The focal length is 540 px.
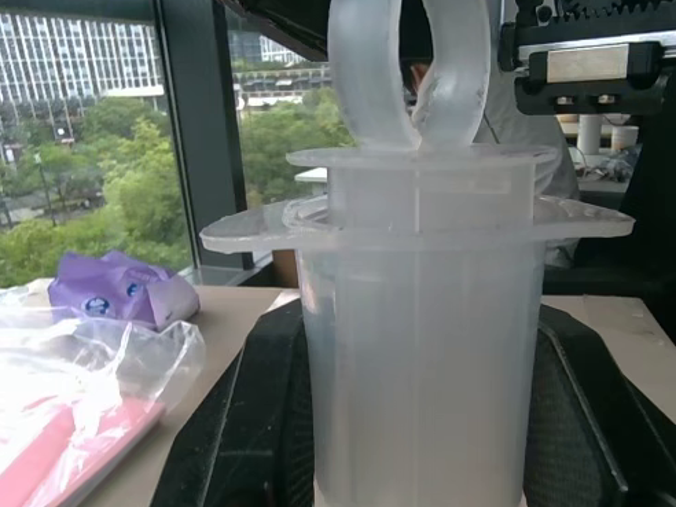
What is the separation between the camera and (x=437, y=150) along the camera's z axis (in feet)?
0.239

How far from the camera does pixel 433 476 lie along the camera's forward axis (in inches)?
3.02

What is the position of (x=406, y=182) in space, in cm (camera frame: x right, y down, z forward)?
(0.9, -0.9, 6.8)

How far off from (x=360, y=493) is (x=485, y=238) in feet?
0.142

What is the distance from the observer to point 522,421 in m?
0.079

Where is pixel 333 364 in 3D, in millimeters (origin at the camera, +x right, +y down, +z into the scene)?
(0, 16, 77)

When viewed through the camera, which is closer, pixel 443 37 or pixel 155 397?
pixel 443 37

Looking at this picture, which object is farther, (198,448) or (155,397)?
(155,397)

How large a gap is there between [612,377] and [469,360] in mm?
18

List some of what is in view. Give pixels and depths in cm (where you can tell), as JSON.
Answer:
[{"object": "purple pack", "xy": [125, 289]}, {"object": "whitish barrel", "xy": [419, 366], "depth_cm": 7.2}]

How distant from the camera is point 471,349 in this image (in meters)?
0.072

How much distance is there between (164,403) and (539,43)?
1.043 feet

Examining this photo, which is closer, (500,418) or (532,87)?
(500,418)

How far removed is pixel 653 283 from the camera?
0.818 metres

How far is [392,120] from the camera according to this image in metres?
0.074

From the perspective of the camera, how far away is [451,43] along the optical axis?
0.076m

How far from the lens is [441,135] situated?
0.246ft

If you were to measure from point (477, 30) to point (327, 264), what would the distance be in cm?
3.9
